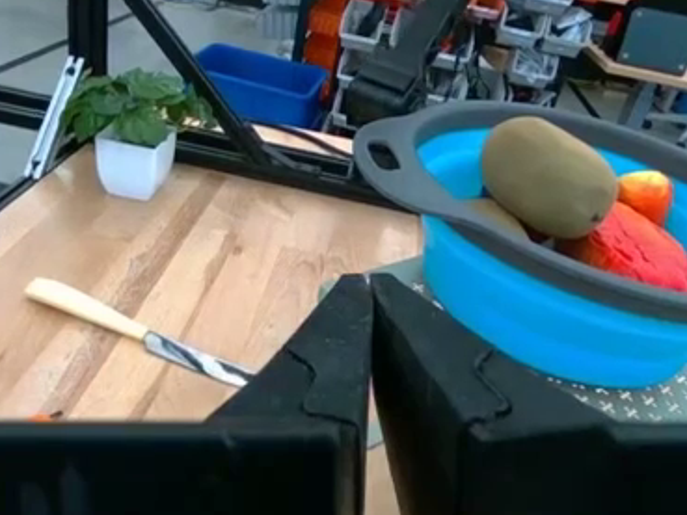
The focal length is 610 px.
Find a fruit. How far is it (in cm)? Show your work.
Location: (550, 179)
Opposite edges: (488, 139), (604, 217)
Span in the image = √((604 - 488)² + (217 - 139)²) = 140 px
Actual span ≈ 6.7 cm
Depth = focal length · actual span / span in the image = 610 · 6.7 / 140 = 29.2 cm
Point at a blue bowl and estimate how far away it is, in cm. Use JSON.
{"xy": [607, 331], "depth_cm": 23.7}
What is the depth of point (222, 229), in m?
0.63
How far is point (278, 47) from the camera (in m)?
2.83
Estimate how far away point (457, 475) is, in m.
0.06
